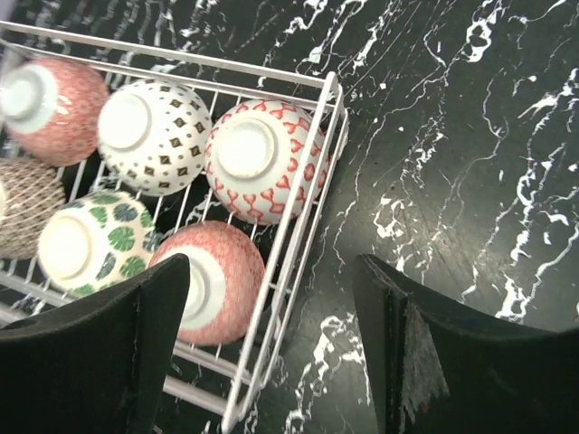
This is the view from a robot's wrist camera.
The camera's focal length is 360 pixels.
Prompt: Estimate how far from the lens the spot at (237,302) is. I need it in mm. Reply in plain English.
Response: From where the picture was taken, the spot at (237,302) is about 296 mm away.

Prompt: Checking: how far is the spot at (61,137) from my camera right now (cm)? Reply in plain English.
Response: Looking through the camera, the spot at (61,137) is about 35.1 cm away.

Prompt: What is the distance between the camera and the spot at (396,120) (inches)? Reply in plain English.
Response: The depth of the spot at (396,120) is 14.0 in.

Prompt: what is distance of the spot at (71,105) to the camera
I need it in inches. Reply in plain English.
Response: Measured from the camera, the spot at (71,105) is 13.6 in away.

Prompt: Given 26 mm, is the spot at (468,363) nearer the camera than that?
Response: no

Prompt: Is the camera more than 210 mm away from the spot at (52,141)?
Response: yes

